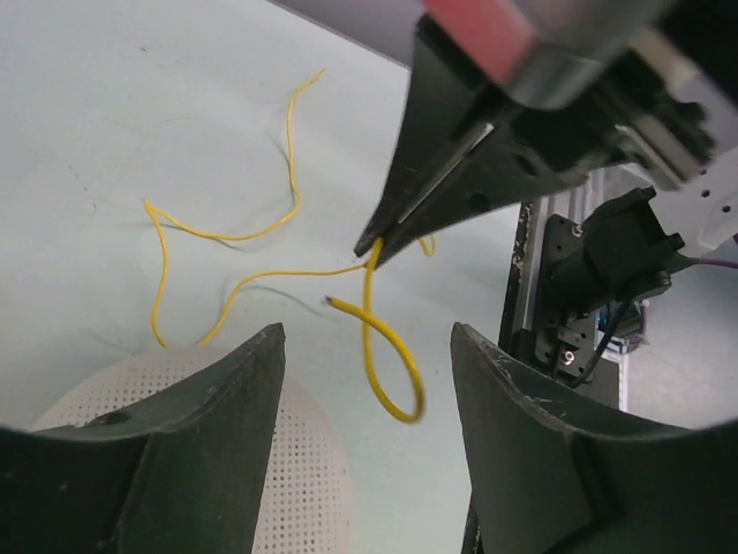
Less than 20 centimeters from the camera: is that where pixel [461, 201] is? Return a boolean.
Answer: true
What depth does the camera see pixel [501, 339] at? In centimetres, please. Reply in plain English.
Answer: About 46.0 centimeters.
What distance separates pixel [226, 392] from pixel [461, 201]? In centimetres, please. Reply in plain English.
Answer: Around 9.4 centimeters, point to point.
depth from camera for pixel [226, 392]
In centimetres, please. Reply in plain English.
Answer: Its depth is about 9.1 centimeters.
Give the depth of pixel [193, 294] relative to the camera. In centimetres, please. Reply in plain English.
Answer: 38.4 centimeters from the camera.
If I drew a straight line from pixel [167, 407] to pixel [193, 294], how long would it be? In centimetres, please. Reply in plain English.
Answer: Best guess: 32.4 centimeters.
